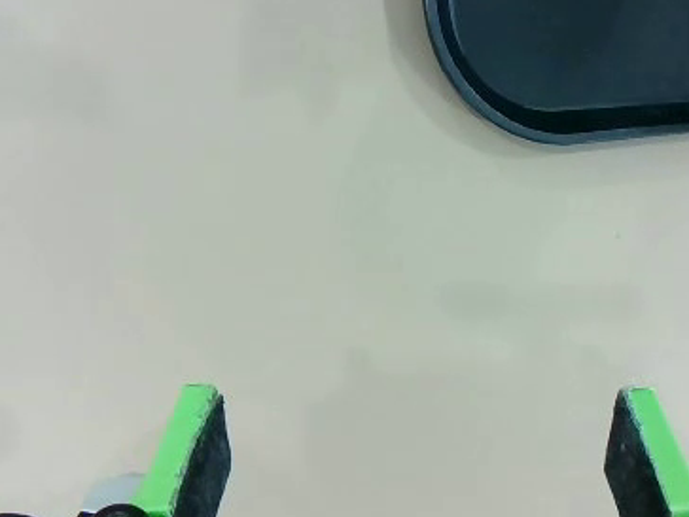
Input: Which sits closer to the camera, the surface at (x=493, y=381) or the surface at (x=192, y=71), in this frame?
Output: The surface at (x=192, y=71) is closest.
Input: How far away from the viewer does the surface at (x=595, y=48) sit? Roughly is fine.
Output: The surface at (x=595, y=48) sits about 0.28 meters away.
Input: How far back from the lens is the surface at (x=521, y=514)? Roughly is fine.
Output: Around 0.32 meters.
